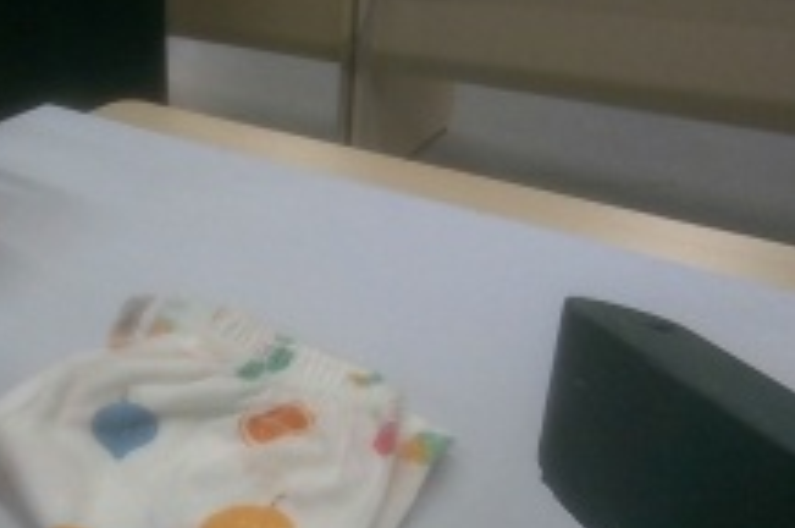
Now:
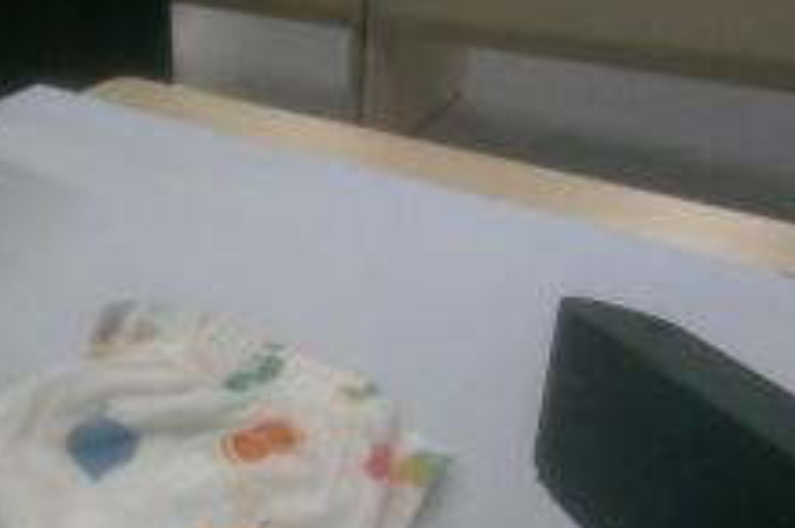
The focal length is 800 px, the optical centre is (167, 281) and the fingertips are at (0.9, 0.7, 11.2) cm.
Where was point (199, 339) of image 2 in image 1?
[214, 332]
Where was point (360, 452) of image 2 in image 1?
[368, 432]
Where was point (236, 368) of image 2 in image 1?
[250, 358]
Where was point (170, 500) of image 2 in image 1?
[190, 476]
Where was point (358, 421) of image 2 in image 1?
[365, 405]
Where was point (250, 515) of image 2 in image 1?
[266, 488]
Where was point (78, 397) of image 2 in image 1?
[102, 383]
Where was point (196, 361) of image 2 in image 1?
[211, 351]
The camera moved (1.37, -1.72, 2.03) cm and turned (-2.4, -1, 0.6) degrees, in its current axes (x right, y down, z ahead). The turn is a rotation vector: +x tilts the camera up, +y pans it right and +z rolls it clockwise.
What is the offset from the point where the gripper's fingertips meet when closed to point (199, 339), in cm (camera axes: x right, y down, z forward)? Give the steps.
In image 1: (214, 332)
Lens distortion: small
With the camera's turn undone = (214, 332) rotated by (2.4, 1, -0.6) degrees = (228, 298)
Parallax in y = 298 - 339 = -41 px
Pixels from centre = 298 - 281 = 17 px
Depth = (focal length * move down - pixels from centre * move ahead) / parallax = (800 * (-1.72) - 17 * 2.03) / (-41) = (-1376 - 34.51) / (-41) = -1410.51 / (-41) = 34.4 cm
Right of the camera = (x - centre x) * depth / focal length = (199 - 167) * 34.4 / 800 = 1.4 cm
Down from the camera = (y - centre y) * depth / focal length = (339 - 281) * 34.4 / 800 = 2.5 cm
Offset = (right, down, depth) - fingertips = (1.4, 2.5, 34.4) - (0.9, 0.7, 11.2) = (0.5, 1.8, 23.2) cm
Between the fingers? no
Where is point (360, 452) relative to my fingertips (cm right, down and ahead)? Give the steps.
In image 1: (368, 432)
Lens distortion: small
With the camera's turn undone = (368, 432) rotated by (2.4, 1, -0.6) degrees = (383, 396)
Parallax in y = 396 - 452 = -56 px
Pixels from centre = 396 - 281 = 115 px
Depth = (focal length * move down - pixels from centre * move ahead) / parallax = (800 * (-1.72) - 115 * 2.03) / (-56) = (-1376 - 233.45) / (-56) = -1609.45 / (-56) = 28.7 cm
Right of the camera = (x - centre x) * depth / focal length = (360 - 167) * 28.7 / 800 = 6.9 cm
Down from the camera = (y - centre y) * depth / focal length = (452 - 281) * 28.7 / 800 = 6.1 cm
Offset = (right, down, depth) - fingertips = (6.9, 6.1, 28.7) - (0.9, 0.7, 11.2) = (6.0, 5.4, 17.5) cm
Between the fingers? no
